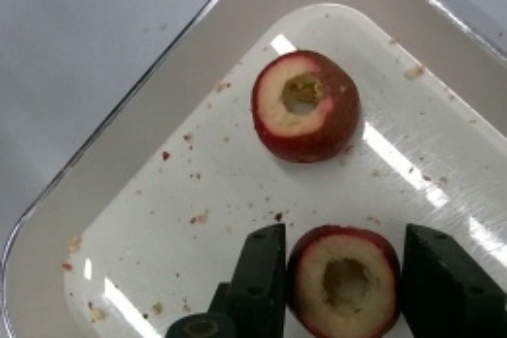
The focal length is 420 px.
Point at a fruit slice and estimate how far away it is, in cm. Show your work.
Position in the image: (304, 92)
Endpoints: (306, 51), (306, 162)
Size in the image = 162 - 51 = 111 px
Real size ≈ 2.8 cm
Depth = focal length · real size / size in the image = 420 · 2.8 / 111 = 10.6 cm
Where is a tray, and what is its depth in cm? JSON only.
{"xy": [473, 160], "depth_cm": 11.4}
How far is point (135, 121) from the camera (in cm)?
12.6
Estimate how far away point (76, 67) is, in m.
0.148
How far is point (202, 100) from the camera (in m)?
0.133
